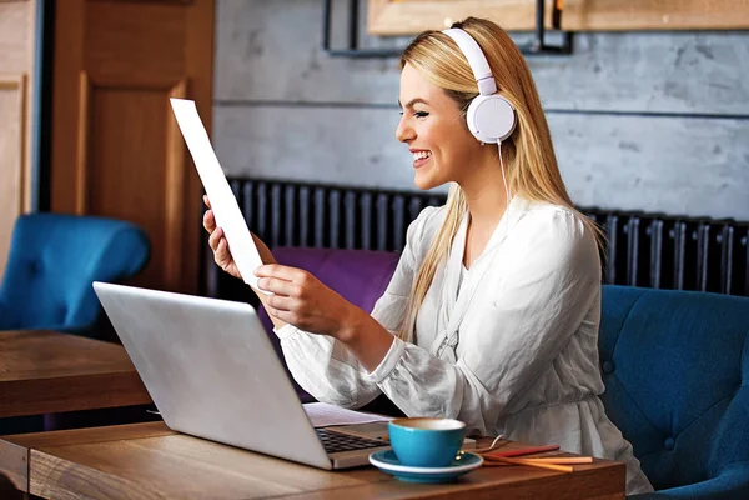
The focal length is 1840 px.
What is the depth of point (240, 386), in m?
2.163
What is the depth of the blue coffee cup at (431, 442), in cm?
195.2
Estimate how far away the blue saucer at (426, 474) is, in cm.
196.7
